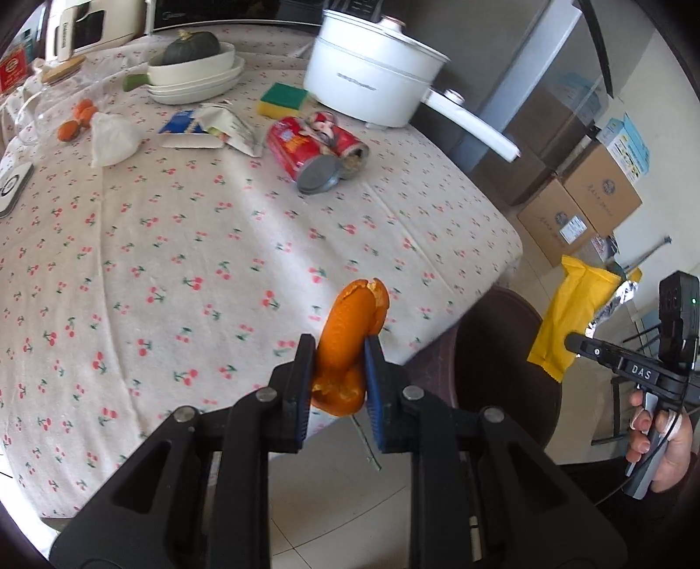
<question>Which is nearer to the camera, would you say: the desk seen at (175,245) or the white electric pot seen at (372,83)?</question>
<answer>desk</answer>
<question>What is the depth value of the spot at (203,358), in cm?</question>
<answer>16.9</answer>
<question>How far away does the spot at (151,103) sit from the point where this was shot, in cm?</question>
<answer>28.7</answer>
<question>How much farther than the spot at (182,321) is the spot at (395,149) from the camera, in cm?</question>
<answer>21.5</answer>
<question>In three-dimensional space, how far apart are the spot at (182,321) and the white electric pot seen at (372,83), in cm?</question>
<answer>39.7</answer>
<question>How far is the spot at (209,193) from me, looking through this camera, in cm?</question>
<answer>24.4</answer>
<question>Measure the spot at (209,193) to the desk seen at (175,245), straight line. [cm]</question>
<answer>7.1</answer>
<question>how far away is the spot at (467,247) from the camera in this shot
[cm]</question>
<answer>30.7</answer>
